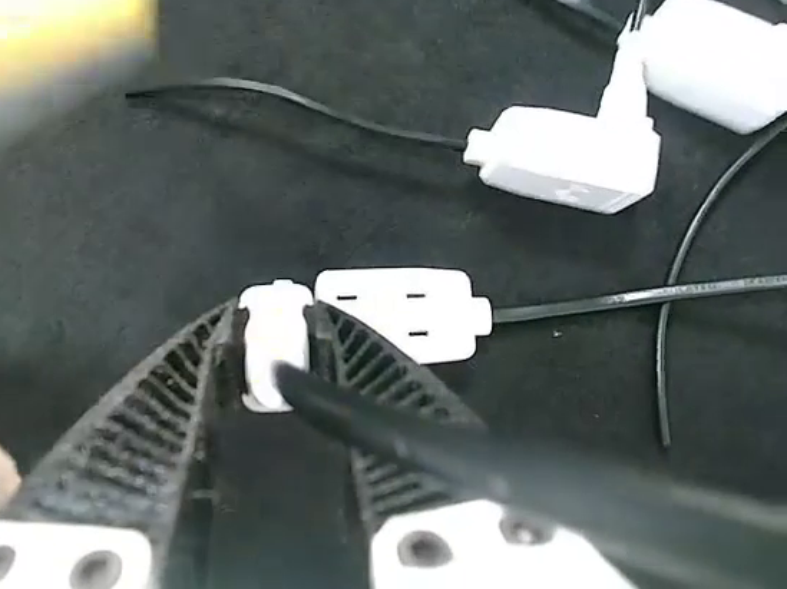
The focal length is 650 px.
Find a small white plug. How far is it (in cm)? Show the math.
Location: (260, 347)
Edges: (244, 346), (307, 346)
Size in pixels = 307 - 244 = 63 px
True size ~ 1.2 cm
Depth = focal length * true size / size in pixels = 650 * 1.2 / 63 = 12.4 cm
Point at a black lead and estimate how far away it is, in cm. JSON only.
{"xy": [472, 467], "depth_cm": 8.5}
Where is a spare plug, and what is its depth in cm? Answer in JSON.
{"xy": [565, 159], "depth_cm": 20.0}
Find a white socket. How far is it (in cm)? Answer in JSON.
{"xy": [399, 310], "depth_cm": 19.8}
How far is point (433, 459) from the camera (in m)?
0.087
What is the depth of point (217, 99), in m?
0.242
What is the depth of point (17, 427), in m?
0.220
